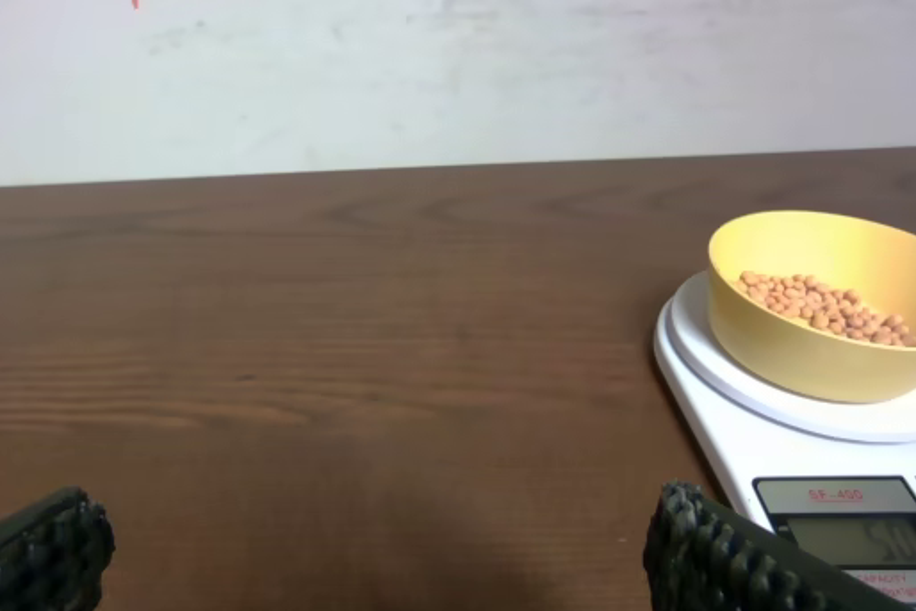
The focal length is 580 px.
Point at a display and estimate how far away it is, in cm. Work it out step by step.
Position in the image: (854, 542)
Edge pixels: (861, 517), (861, 565)
Size in pixels = 565 - 517 = 48 px
True size ≈ 2.0 cm
Distance from the camera = focal length · true size / size in pixels = 580 · 2.0 / 48 = 24.2 cm
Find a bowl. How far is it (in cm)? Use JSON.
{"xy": [863, 257], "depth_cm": 31.7}
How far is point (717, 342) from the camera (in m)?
0.30
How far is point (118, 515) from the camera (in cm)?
27.3
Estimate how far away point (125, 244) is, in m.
0.48
